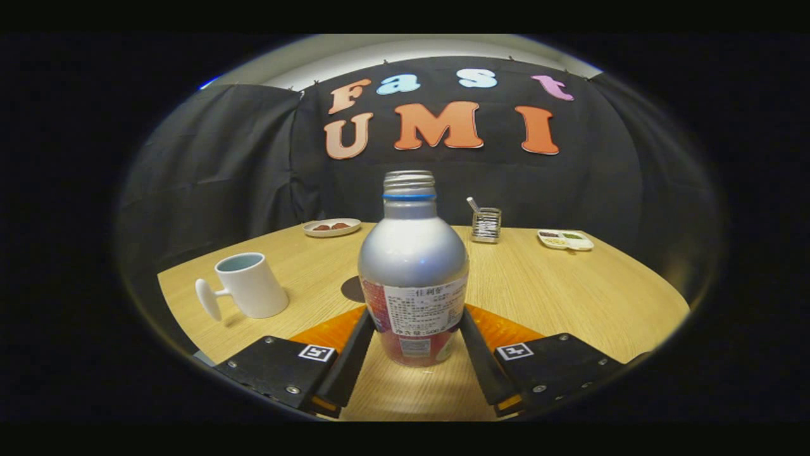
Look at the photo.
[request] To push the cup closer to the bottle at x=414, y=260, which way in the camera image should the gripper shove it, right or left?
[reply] Right
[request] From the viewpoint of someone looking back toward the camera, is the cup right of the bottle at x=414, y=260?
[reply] Yes
